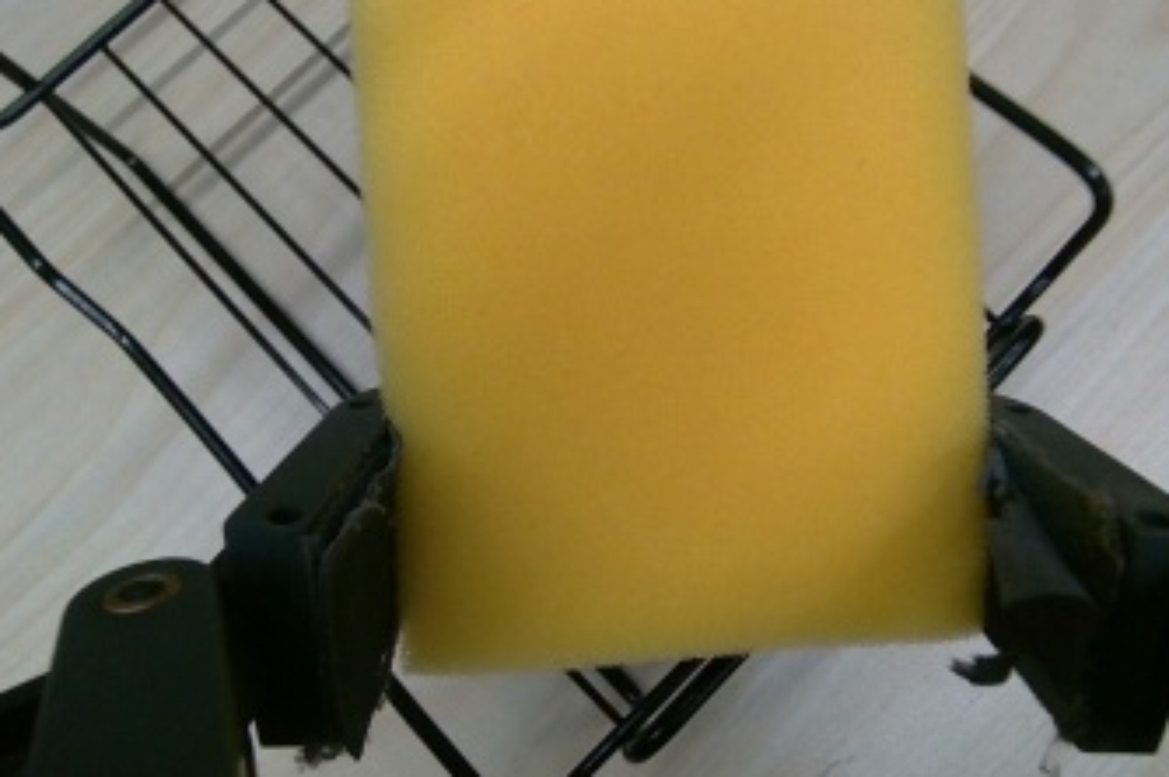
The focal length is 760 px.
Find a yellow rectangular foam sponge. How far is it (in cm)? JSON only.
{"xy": [673, 299], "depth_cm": 8.4}
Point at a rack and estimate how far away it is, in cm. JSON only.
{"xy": [278, 274], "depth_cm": 19.7}
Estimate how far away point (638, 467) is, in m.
0.085
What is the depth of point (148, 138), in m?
0.209
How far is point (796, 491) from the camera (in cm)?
8.4
